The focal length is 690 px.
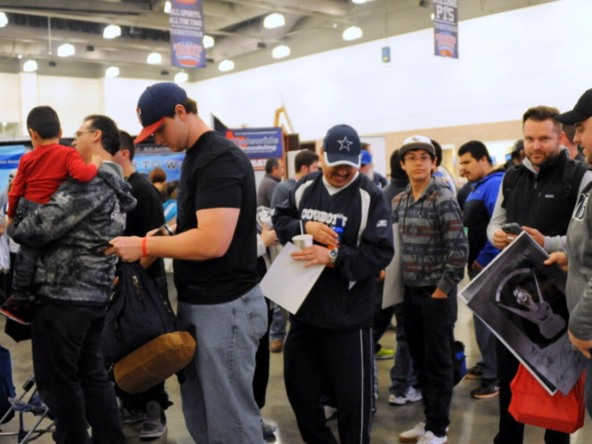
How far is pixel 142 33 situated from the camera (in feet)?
63.1

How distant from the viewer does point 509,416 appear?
3.20 metres

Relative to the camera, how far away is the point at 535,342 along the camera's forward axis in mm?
2739

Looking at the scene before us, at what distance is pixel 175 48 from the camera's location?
1109cm

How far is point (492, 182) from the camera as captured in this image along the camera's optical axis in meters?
4.38

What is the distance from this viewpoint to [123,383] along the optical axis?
2819mm

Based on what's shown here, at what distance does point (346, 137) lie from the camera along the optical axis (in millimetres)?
3044

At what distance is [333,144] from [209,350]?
1.06 meters

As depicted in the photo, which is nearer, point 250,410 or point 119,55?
point 250,410

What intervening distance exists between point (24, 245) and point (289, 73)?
55.7 ft

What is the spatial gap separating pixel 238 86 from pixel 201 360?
1946cm

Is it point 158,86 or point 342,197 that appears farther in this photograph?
point 342,197

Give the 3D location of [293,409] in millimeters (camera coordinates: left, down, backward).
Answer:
(12, 918, -3366)

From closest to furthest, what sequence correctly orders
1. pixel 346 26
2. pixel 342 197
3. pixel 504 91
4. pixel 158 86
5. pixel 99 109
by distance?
pixel 158 86 → pixel 342 197 → pixel 504 91 → pixel 346 26 → pixel 99 109

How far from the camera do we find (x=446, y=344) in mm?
3534

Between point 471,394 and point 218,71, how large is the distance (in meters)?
19.0

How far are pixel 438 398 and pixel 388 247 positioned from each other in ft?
3.20

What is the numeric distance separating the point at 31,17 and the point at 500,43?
11.2 meters

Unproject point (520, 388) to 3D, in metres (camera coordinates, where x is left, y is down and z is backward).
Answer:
(-0.93, 0.69, -2.80)

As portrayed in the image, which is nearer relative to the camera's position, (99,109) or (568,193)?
(568,193)

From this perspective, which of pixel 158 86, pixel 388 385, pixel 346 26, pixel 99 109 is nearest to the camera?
pixel 158 86

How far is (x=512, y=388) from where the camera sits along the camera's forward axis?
2.83 meters

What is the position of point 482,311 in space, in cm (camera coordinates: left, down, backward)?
(-75, 36, -274)
